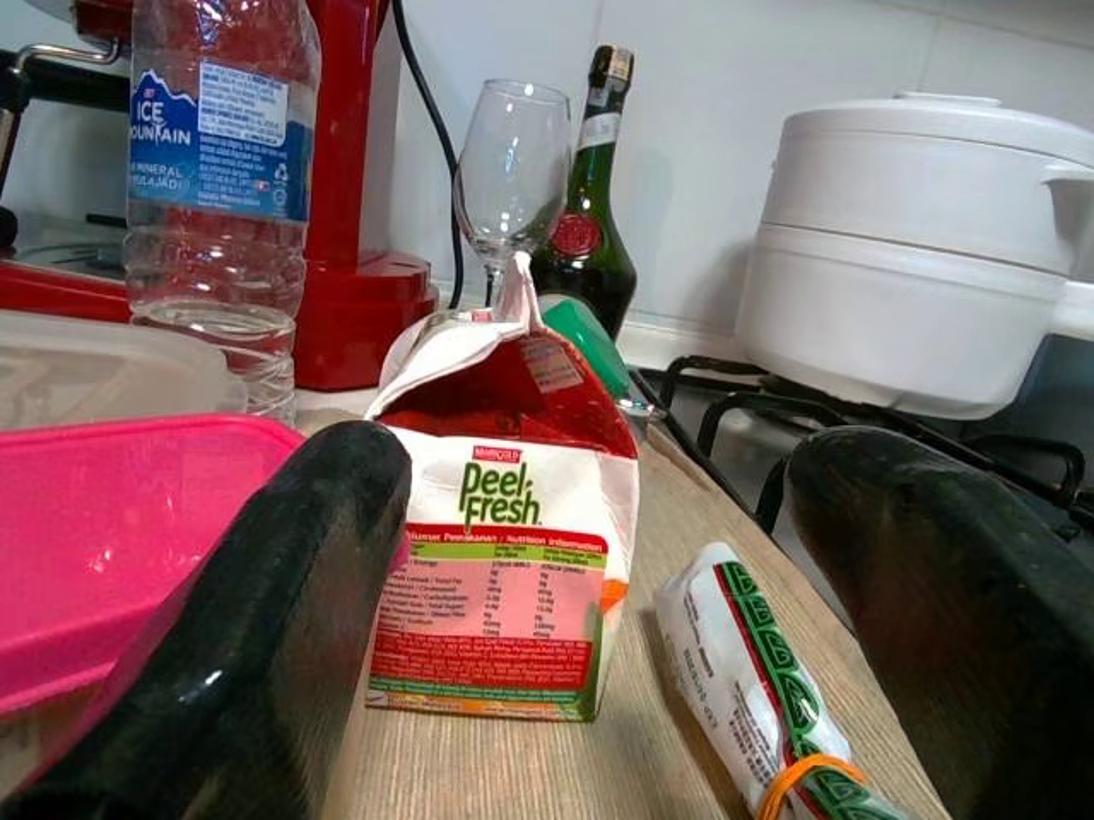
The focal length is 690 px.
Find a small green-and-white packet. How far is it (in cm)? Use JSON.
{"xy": [744, 675], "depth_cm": 15.1}
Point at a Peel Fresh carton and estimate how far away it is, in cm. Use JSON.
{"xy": [515, 532], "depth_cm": 15.2}
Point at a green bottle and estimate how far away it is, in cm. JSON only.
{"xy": [590, 224], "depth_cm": 48.9}
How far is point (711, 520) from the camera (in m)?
0.28
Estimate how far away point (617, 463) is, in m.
0.15
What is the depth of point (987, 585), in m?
0.06
